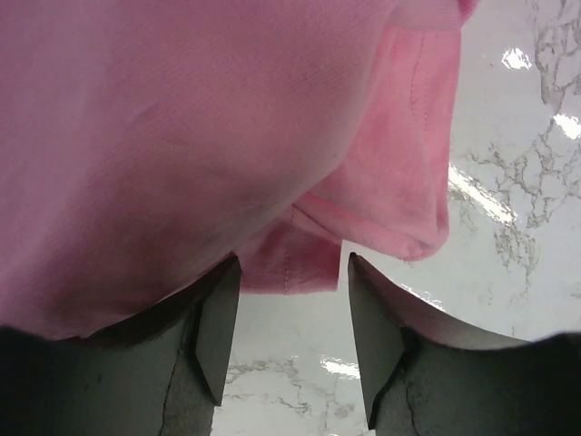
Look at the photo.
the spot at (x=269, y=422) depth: 20.3 cm.
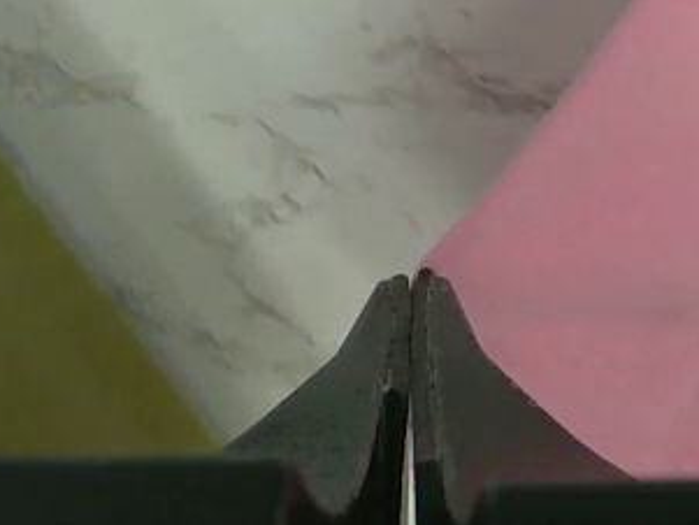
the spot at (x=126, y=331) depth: 29.6 cm.
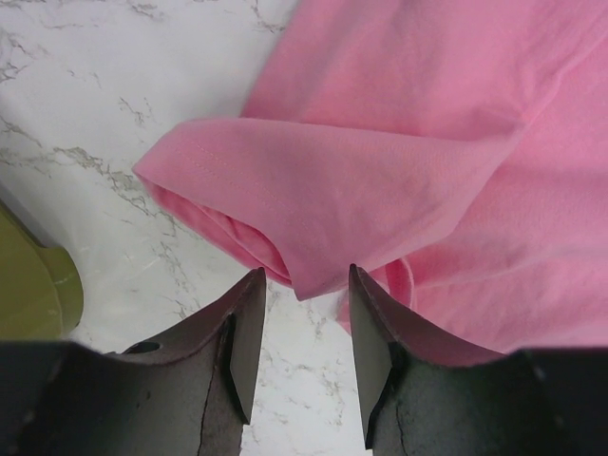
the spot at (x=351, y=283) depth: 13.7 cm.
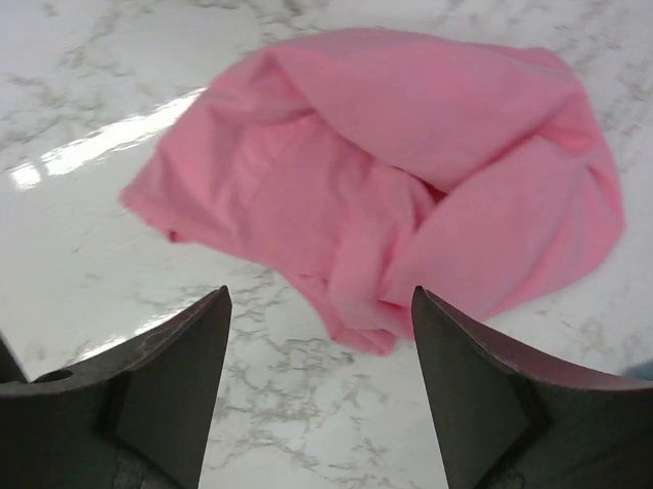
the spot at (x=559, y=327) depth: 36.1 cm.
